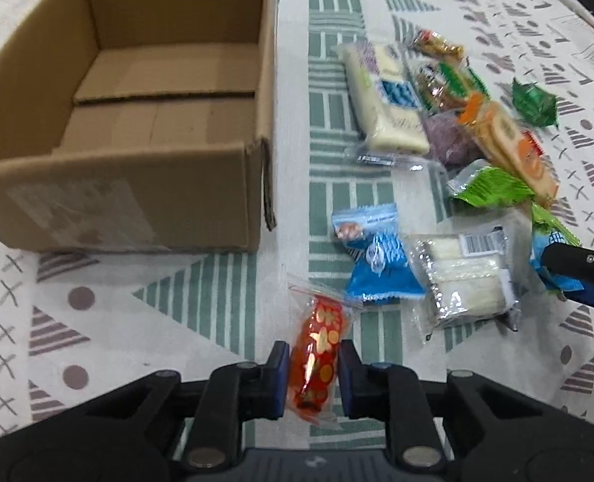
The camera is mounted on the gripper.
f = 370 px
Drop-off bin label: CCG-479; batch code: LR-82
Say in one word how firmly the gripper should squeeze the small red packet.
Gently

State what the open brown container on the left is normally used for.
Storing or shipping items

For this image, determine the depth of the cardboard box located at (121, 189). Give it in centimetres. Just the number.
12.8

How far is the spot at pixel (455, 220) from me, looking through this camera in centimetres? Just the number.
23.1

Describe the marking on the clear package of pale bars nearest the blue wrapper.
A black-and-white barcode

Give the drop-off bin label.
The drop-off bin label is CCG-479.

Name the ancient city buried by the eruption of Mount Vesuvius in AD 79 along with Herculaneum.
Pompeii

